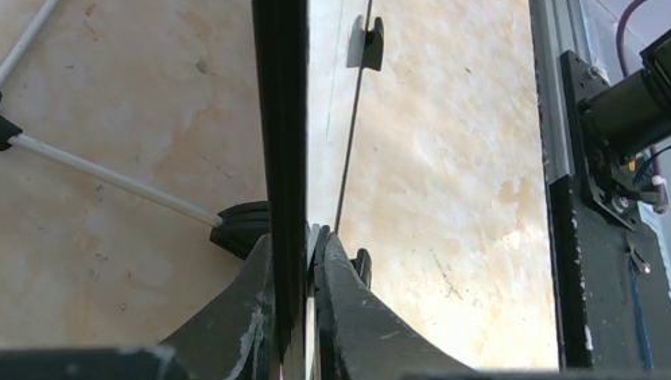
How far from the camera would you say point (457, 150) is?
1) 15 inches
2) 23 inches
1)
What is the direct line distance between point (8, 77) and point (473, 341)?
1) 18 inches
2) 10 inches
2)
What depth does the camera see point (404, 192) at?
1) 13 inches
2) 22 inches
1)
